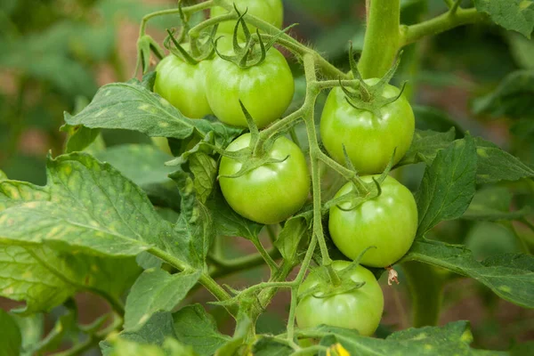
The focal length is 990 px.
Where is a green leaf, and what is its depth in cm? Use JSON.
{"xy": [485, 271], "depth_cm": 61.7}
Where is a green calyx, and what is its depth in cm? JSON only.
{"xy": [249, 46], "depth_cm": 60.8}
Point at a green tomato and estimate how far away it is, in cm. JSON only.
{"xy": [367, 131], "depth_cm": 61.2}
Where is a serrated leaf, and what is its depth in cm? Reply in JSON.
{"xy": [447, 185], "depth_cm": 63.5}
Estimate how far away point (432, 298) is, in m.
0.838
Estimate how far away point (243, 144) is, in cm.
61.4
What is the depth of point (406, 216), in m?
0.608
